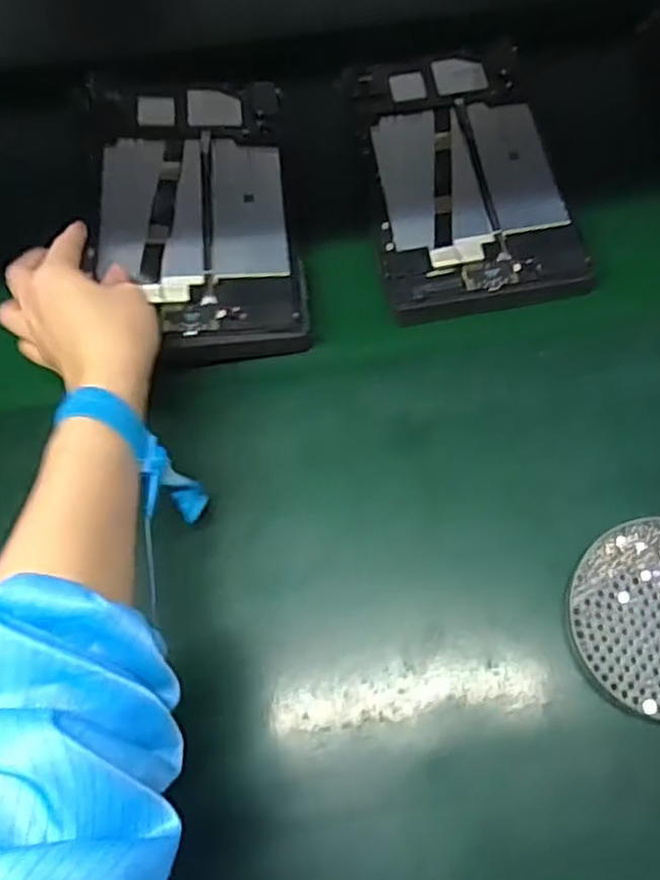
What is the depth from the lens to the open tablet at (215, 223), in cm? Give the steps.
Edge pixels: (197, 85), (197, 366)
Real size across the view ≈ 21.0 cm
Size in pixels = 366 − 85 = 281 px
Focal length ≈ 690 px
Depth = focal length × real size / size in pixels = 690 × 21.0 / 281 = 51.6 cm
